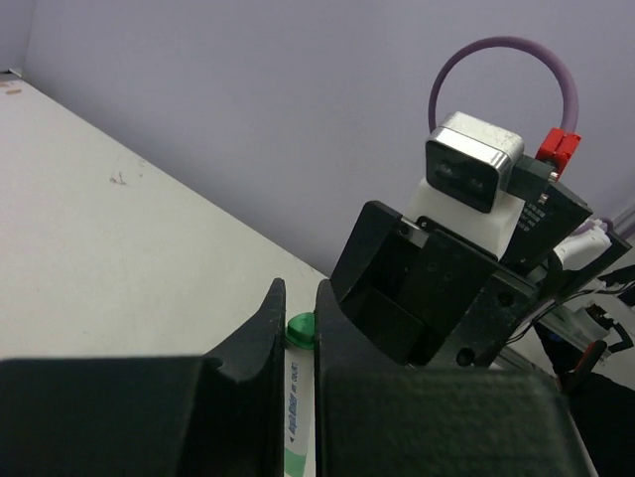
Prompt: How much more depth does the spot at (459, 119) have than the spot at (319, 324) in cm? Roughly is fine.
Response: 9

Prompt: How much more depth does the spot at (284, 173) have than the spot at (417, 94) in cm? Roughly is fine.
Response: 10

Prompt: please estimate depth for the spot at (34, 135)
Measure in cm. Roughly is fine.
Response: 59

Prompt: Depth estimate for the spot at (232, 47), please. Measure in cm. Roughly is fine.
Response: 64

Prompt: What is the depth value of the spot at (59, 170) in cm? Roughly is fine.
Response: 56

